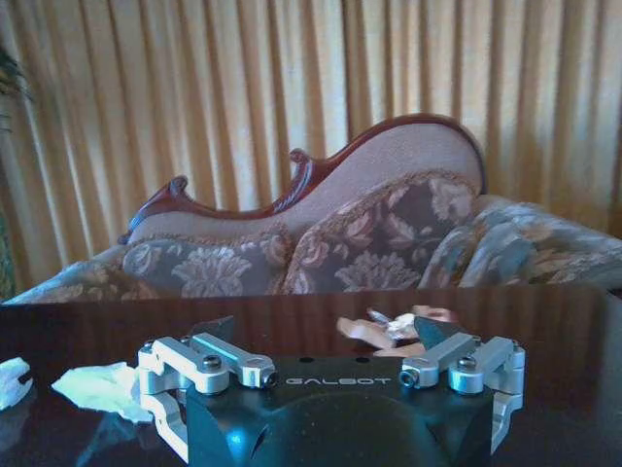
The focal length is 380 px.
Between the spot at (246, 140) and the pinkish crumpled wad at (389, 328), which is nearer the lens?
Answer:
The pinkish crumpled wad at (389, 328).
